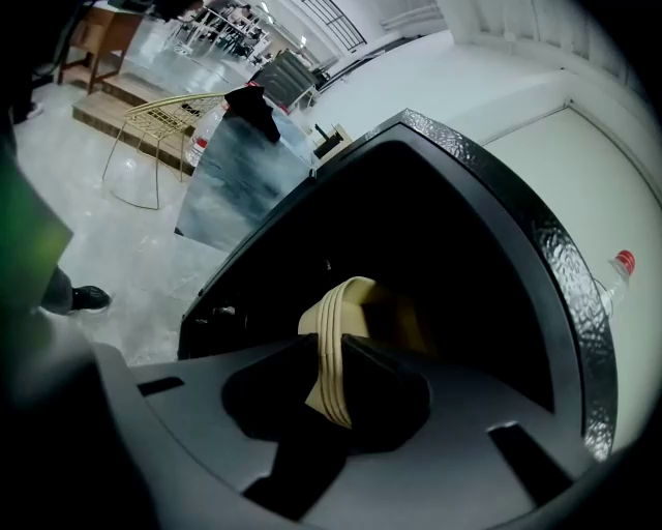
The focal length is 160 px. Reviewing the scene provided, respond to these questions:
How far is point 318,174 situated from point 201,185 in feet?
2.341

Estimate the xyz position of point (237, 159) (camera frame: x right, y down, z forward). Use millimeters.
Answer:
(-357, -389, 480)

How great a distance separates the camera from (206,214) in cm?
65.7

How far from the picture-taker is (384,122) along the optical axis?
107mm

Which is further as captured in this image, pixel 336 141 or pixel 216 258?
pixel 216 258

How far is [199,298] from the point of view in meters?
0.327

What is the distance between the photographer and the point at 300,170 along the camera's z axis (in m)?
0.585

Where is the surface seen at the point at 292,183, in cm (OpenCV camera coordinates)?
(-17.3, -34.5, 63.3)

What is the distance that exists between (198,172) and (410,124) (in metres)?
0.753

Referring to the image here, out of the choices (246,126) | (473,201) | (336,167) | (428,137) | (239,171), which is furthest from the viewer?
(239,171)

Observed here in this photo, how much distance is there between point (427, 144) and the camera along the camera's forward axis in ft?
0.245

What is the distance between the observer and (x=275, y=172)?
56.8cm

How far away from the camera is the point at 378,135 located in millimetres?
105

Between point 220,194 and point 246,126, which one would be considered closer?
point 246,126

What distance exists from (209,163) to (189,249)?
0.562 meters

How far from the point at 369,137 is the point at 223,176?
2.205ft

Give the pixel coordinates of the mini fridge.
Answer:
(516, 207)

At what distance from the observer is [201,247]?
2.643 ft
